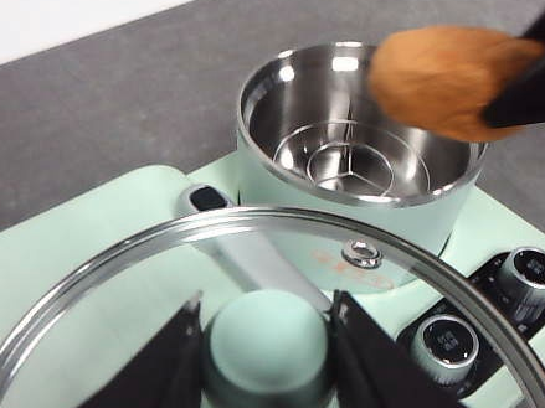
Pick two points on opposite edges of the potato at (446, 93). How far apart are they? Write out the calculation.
Real span ≈ 4.8 cm
Edges: (435, 133), (465, 28)
Span in the image = √((465 - 435)² + (133 - 28)²) = 109 px
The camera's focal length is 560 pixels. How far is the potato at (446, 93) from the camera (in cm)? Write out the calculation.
Distance = focal length · real span / span in the image = 560 · 4.8 / 109 = 24.7 cm
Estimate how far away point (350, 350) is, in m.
0.094
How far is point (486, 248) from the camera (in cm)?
38.8
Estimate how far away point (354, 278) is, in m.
0.348
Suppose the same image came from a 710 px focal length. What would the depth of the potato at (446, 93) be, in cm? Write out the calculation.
Distance = focal length · real span / span in the image = 710 · 4.8 / 109 = 31.3 cm
